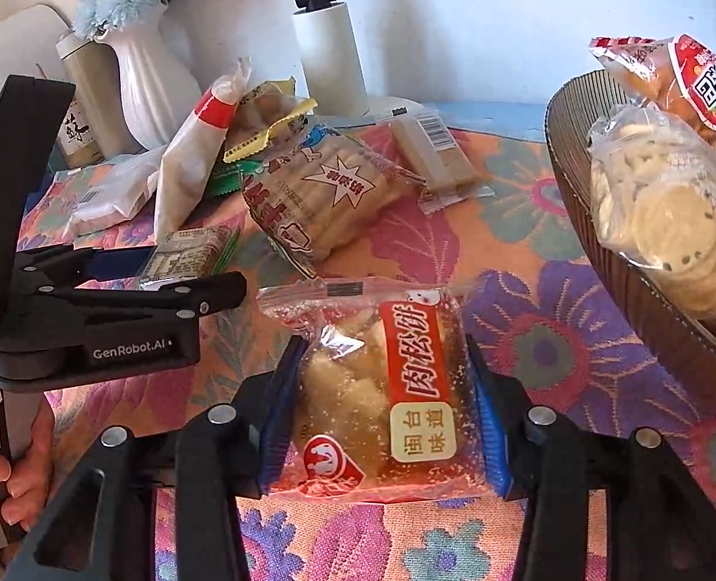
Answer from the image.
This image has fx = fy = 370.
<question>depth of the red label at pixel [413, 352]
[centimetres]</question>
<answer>10.3 centimetres</answer>
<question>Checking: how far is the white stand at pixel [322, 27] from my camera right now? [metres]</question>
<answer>0.227 metres</answer>
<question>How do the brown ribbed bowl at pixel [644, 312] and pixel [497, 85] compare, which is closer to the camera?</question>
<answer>the brown ribbed bowl at pixel [644, 312]</answer>
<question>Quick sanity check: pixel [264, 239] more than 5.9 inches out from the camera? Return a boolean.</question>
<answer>true</answer>
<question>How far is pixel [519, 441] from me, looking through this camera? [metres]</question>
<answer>0.072 metres</answer>
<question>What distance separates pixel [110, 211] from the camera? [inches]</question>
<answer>9.1 inches</answer>
